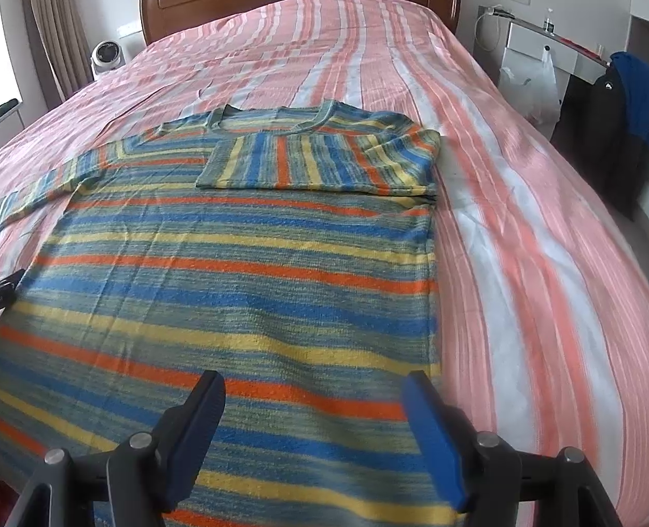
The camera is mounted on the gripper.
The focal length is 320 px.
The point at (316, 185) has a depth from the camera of 11 in.
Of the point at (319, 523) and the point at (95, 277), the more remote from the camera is the point at (95, 277).
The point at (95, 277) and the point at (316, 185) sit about 8 in from each other.
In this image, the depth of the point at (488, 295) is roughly 8 in.
